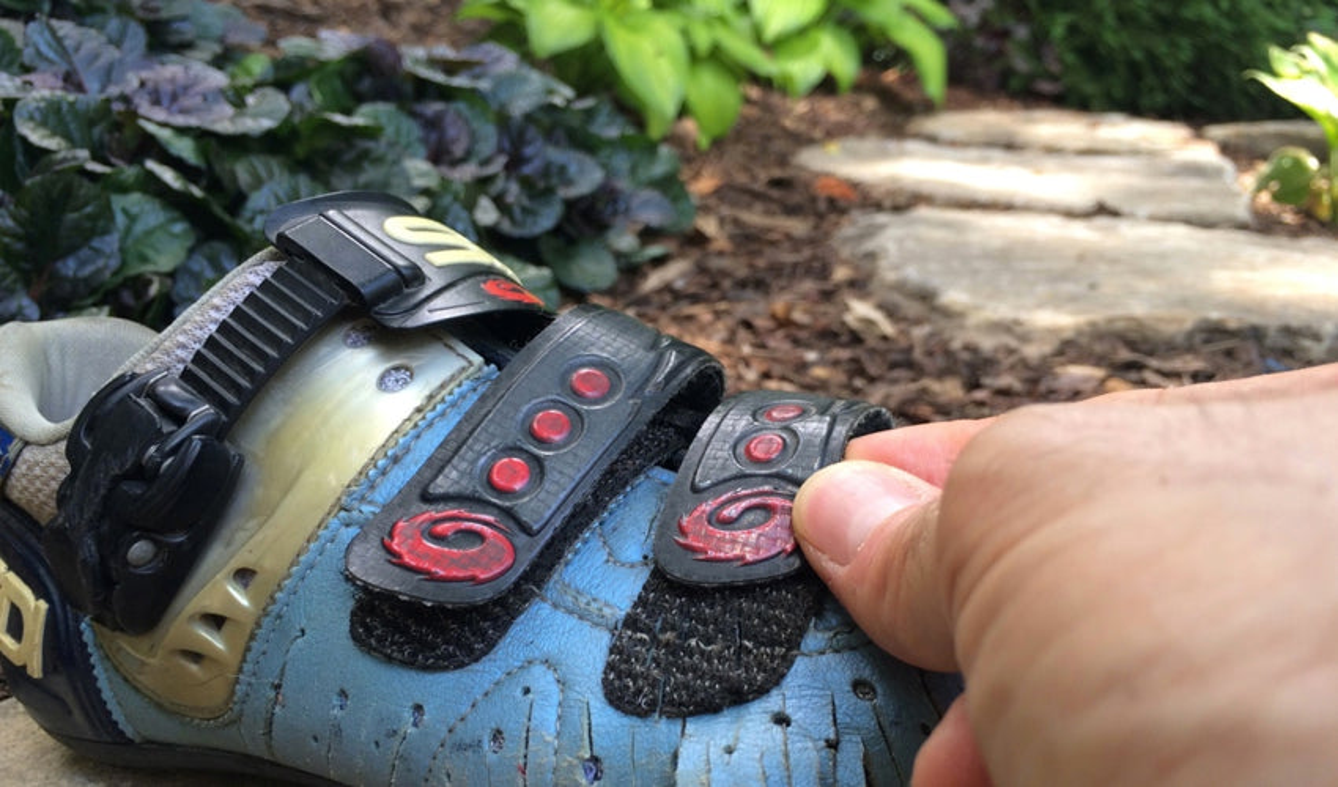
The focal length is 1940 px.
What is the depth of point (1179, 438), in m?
0.294
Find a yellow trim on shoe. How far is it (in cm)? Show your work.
Position in the image: (287, 499)
Opposite edges: (148, 694), (400, 332)
Apparent size = sqrt((400 - 148)^2 + (694 - 332)^2) = 441 px
Actual size: about 9.1 cm
Distance from the camera = focal length * actual size / apparent size = 1940 * 9.1 / 441 = 40.0 cm
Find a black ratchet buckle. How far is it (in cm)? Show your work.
Position in the image: (137, 498)
Opposite edges: (103, 624), (172, 375)
Apparent size = sqrt((172 - 103)^2 + (624 - 375)^2) = 258 px
Actual size: about 5.2 cm
Distance from the camera = focal length * actual size / apparent size = 1940 * 5.2 / 258 = 39.1 cm
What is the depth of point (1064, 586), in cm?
29.0
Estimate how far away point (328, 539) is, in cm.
39.5
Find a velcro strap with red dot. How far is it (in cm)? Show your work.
Position in the image: (529, 458)
Opposite edges: (369, 587), (674, 339)
Apparent size = sqrt((674 - 369)^2 + (587 - 339)^2) = 393 px
Actual size: about 8.0 cm
Distance from the camera = focal length * actual size / apparent size = 1940 * 8.0 / 393 = 39.5 cm
